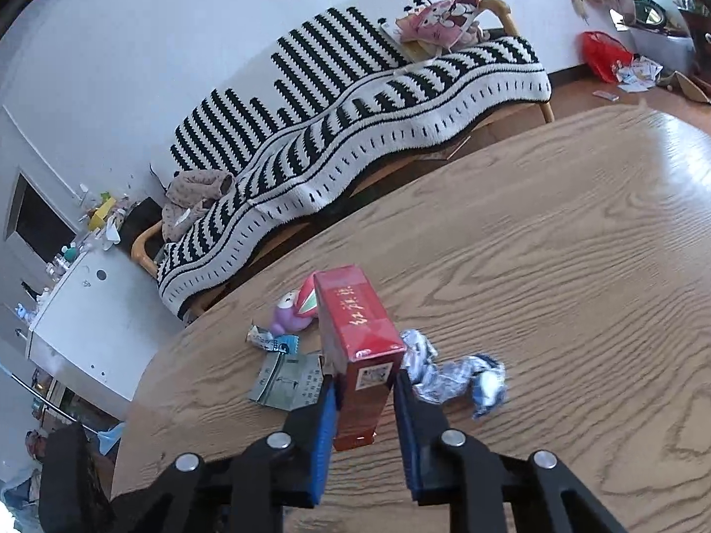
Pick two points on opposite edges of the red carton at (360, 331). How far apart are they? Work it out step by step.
Physical size: about 8.4 cm
Edges: (351, 265), (374, 432)
Size in the image = sqrt((374 - 351)^2 + (432 - 265)^2) = 169 px
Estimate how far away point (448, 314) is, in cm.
23.2
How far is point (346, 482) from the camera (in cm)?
19.1
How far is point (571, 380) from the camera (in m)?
0.150
